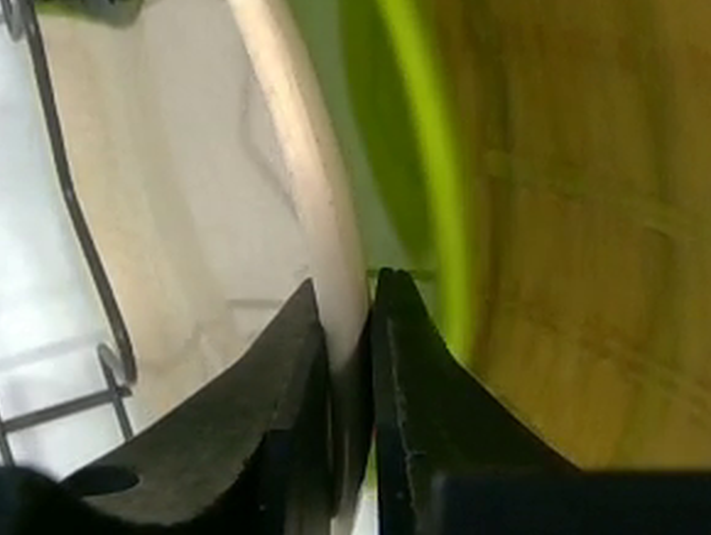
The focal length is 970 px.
point [273, 523] vs point [614, 234] nearer - Point [273, 523]
point [72, 234] vs point [342, 332] depth delta - 14.1 cm
point [305, 450] or point [619, 455] farther away - Point [619, 455]
point [579, 388] camera depth - 17.8 cm
spatial distance point [305, 450] to point [579, 388] - 9.7 cm
